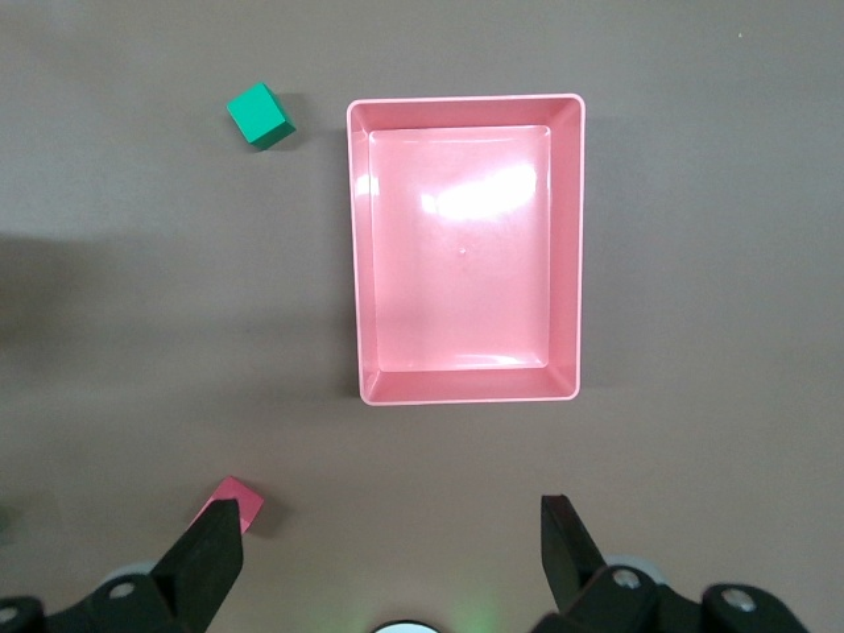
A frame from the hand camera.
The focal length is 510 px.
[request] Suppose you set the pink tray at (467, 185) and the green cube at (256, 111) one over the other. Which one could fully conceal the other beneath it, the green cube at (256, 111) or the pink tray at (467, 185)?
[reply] the pink tray
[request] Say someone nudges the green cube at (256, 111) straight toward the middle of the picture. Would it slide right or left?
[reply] right
